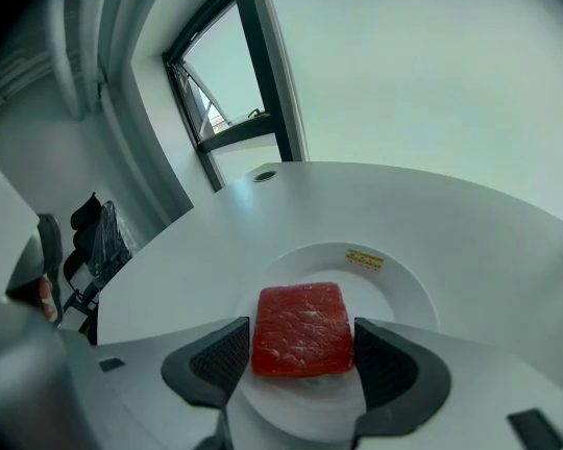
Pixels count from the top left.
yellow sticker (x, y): (364, 260)
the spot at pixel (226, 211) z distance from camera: 12.4 inches
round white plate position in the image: (422, 296)
